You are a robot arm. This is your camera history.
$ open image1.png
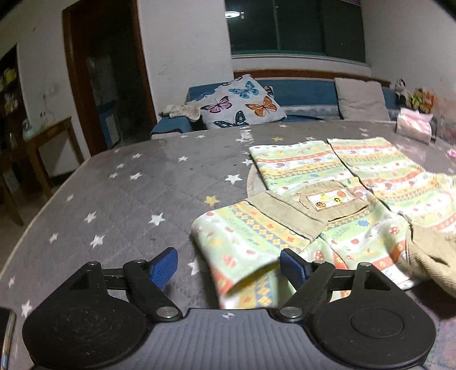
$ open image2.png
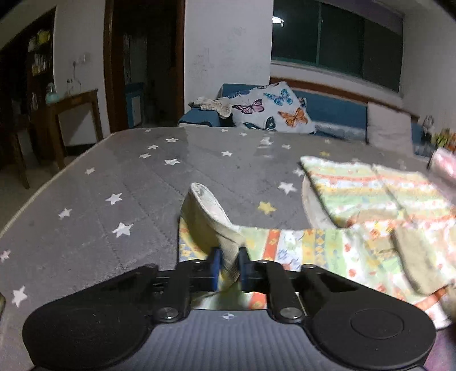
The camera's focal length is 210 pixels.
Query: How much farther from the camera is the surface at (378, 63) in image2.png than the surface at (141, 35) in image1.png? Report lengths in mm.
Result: 532 mm
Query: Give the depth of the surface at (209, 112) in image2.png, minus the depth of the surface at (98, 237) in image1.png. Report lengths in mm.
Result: 1019 mm
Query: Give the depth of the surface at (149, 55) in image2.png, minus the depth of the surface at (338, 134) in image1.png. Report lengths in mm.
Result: 2450 mm
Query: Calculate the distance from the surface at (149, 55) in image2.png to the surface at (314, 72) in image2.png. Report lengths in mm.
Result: 2781 mm
